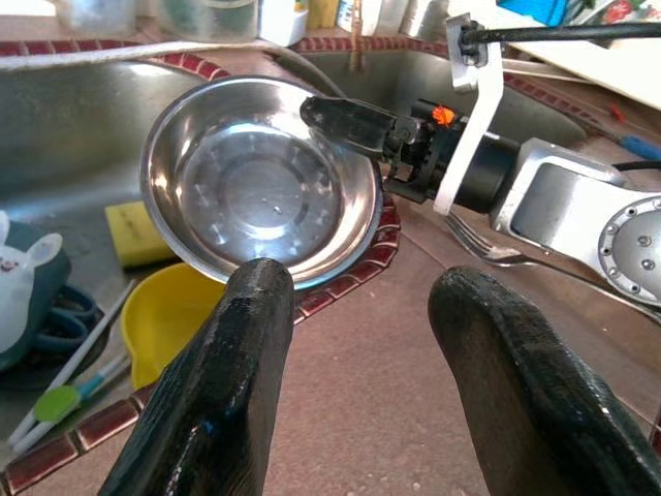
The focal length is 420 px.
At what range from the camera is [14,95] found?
0.341 metres

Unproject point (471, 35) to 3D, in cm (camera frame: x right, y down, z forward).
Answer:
(6.7, -10.4, 20.4)

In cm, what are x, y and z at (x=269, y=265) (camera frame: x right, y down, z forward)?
(-1.6, 0.4, 10.1)

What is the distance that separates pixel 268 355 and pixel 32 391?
0.319m

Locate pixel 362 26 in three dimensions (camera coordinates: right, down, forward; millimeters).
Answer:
(41, -331, 623)

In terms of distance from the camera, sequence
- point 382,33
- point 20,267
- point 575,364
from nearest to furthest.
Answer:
point 575,364 < point 20,267 < point 382,33

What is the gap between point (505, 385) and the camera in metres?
0.067

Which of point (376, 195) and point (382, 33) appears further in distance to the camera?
point (382, 33)

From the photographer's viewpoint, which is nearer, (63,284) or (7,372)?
(7,372)

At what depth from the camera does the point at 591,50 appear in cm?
59.9

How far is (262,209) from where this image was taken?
0.907 feet

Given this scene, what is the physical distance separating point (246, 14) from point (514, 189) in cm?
33.5

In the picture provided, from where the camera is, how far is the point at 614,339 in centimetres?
24.6

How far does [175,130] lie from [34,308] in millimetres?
169

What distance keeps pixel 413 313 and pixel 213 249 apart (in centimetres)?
13.1

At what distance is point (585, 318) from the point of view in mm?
254

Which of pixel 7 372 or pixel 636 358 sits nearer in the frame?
pixel 636 358

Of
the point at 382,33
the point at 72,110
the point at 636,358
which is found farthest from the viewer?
the point at 382,33

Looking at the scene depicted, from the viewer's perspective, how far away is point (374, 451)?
0.162 metres

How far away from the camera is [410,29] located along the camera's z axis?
0.709 metres

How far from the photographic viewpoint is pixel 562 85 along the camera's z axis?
66.2 cm

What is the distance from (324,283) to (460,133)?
117 millimetres

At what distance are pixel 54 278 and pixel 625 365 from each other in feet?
1.295
